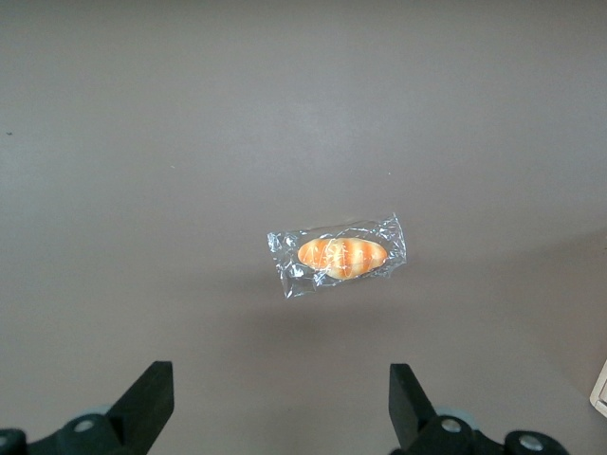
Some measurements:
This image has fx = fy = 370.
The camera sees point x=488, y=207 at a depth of fifty-five centimetres.
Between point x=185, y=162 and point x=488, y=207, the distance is forty-six centimetres.
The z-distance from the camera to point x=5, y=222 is fifty-seven centimetres.
